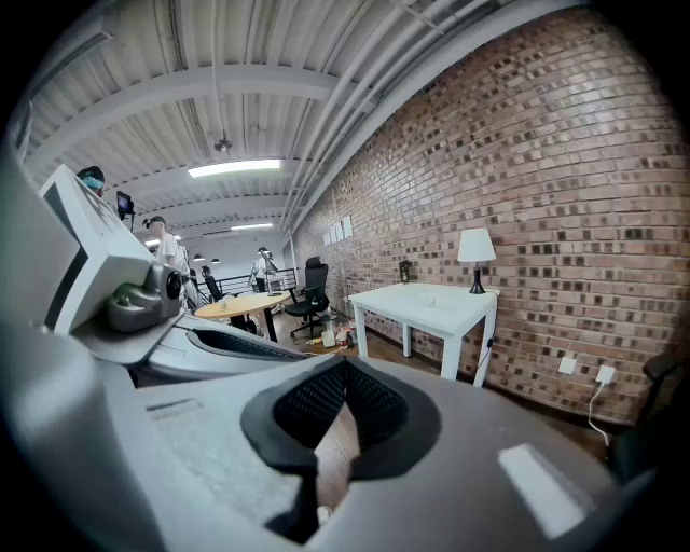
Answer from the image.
Under 3.2 meters from the camera, the point at (266, 303)?
(A) Yes
(B) No
Answer: (A)
How far is the point at (341, 124) from me, looking through this camera?
(A) 0.8 meters
(B) 3.2 meters
(C) 1.6 meters
Answer: (C)
Please tell me the depth of the point at (268, 164) as seen from the camera.
(A) 1.8 meters
(B) 3.1 meters
Answer: (A)
Is the point at (336, 178) more in the foreground than the point at (429, 221)?
(A) Yes
(B) No
Answer: (B)
